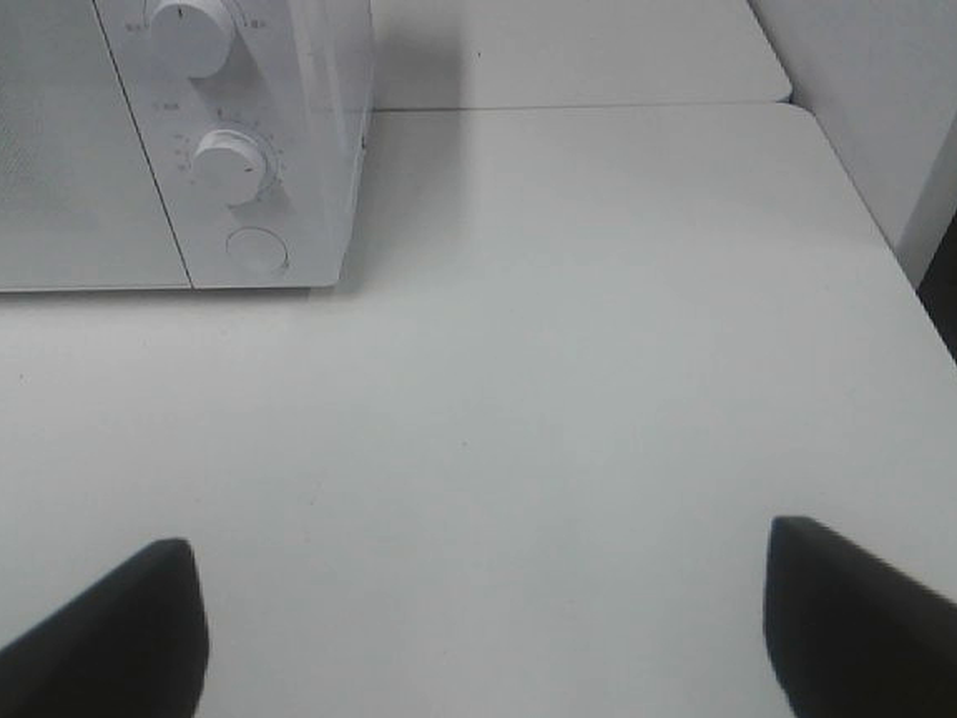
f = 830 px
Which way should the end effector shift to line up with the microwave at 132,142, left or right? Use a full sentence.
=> With the gripper as reference, the microwave at 132,142 sits to the left.
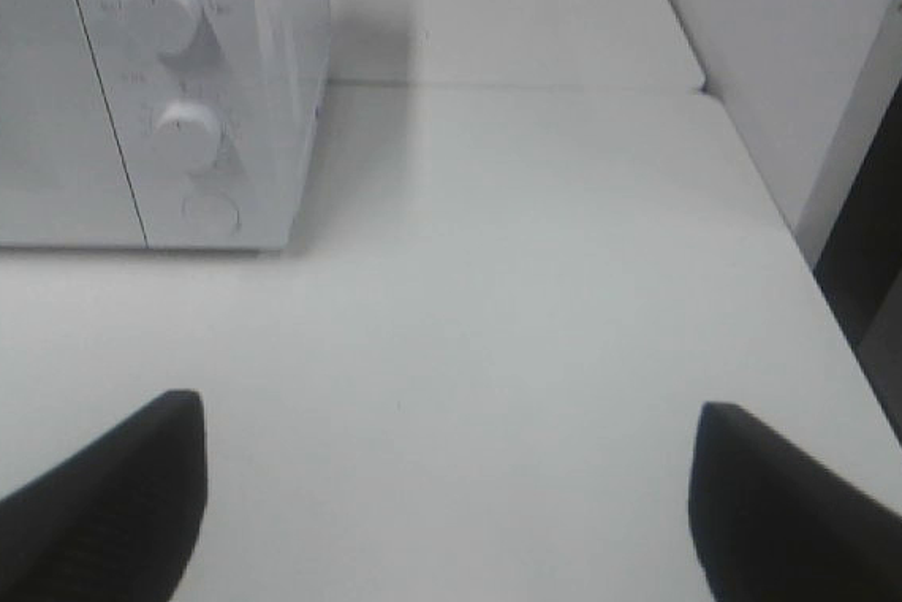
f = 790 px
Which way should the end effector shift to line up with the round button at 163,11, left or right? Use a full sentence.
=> With the gripper as reference, the round button at 163,11 sits to the left.
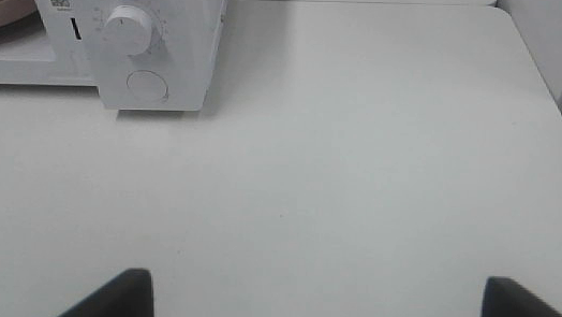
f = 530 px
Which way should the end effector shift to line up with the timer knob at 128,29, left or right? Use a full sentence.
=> With the gripper as reference, the timer knob at 128,29 sits to the left.
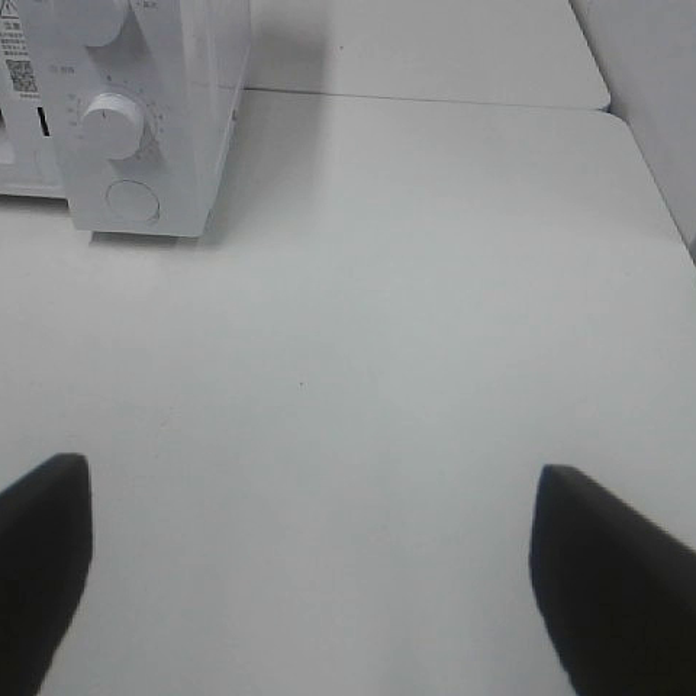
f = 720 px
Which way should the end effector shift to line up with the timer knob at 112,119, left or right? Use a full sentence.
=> With the gripper as reference, the timer knob at 112,119 sits to the left.
